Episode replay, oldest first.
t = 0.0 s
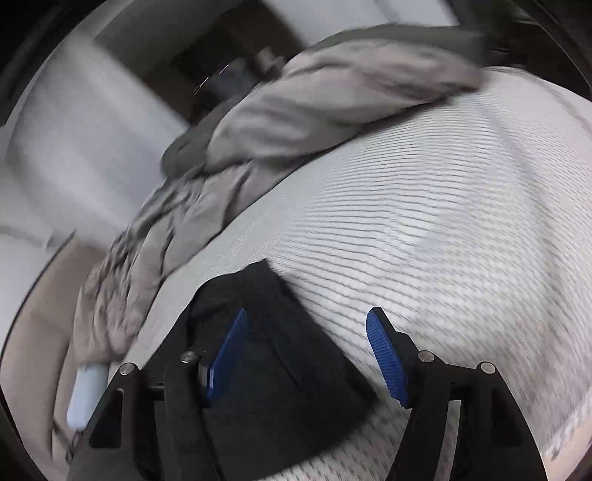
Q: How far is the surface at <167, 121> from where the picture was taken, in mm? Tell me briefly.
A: Looks like 1198 mm.
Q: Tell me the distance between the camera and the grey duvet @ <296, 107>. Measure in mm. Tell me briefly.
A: Roughly 379 mm.
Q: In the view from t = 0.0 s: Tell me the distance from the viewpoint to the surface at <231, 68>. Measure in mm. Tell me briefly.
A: The depth is 2475 mm.
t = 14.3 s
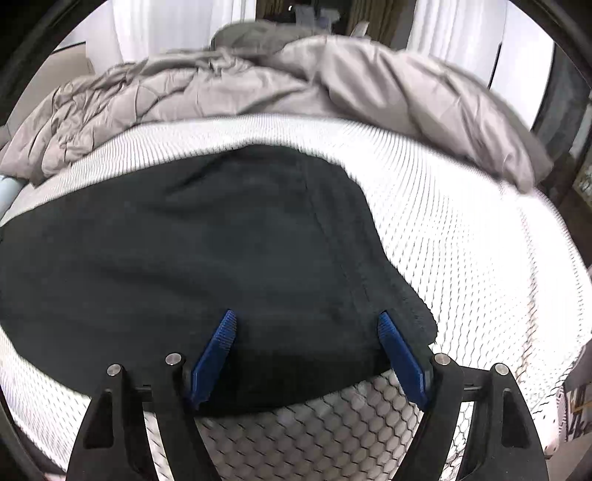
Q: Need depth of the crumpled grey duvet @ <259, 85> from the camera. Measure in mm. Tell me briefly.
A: The camera is 434 mm from the crumpled grey duvet @ <259, 85>.
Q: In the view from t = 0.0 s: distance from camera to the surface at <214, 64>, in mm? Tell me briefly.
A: It's roughly 2328 mm from the lens.
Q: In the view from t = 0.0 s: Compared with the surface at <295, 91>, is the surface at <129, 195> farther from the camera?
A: yes
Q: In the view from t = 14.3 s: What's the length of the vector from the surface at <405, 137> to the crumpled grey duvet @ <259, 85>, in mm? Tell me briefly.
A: Approximately 361 mm.
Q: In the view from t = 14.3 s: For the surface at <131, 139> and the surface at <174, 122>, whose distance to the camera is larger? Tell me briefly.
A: The surface at <174, 122> is more distant.
